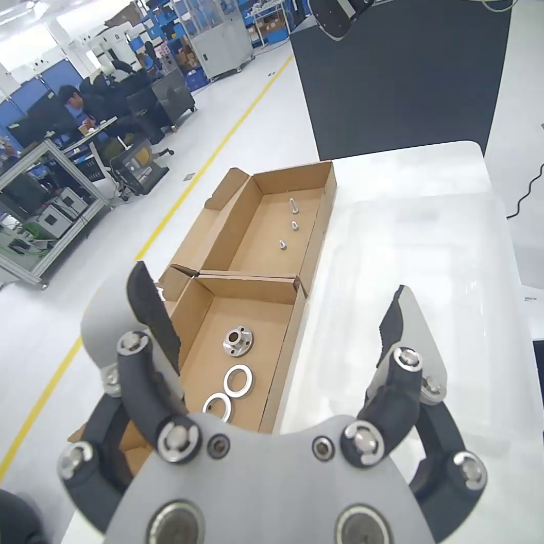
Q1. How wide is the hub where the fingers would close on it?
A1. about 0.05 meters

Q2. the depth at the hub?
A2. about 0.41 meters

